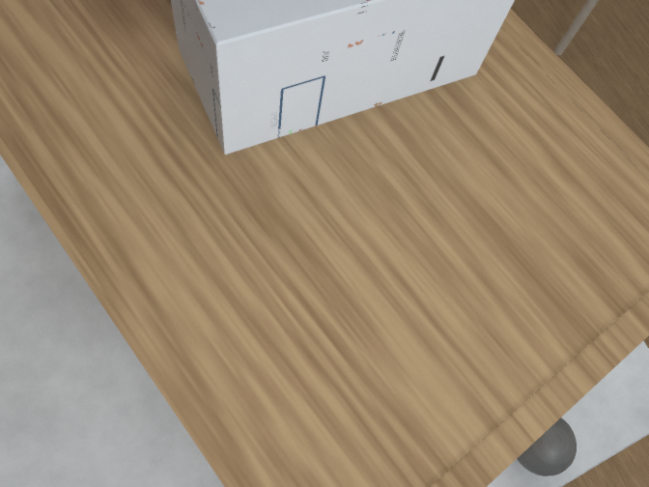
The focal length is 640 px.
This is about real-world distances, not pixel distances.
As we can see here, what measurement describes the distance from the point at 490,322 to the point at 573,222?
66 mm

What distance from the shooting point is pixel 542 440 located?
0.649m

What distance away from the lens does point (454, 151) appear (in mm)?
299

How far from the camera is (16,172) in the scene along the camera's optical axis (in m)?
0.272

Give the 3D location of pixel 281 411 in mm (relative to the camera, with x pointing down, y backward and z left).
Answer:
(65, -246, 17)

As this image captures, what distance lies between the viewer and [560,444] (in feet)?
2.119

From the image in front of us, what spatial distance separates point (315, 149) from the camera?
0.958 feet

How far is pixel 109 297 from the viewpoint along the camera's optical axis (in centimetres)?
25.6

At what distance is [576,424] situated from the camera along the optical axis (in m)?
0.722

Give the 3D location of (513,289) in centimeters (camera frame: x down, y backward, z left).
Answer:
(2.0, -27.6, -8.2)

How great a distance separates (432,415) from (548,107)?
16.5 cm

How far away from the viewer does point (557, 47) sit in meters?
1.985

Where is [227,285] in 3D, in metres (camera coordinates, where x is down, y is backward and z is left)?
(0.017, -0.263, 0.040)

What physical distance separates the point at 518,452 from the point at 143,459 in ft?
1.673

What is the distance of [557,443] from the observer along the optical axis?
646mm
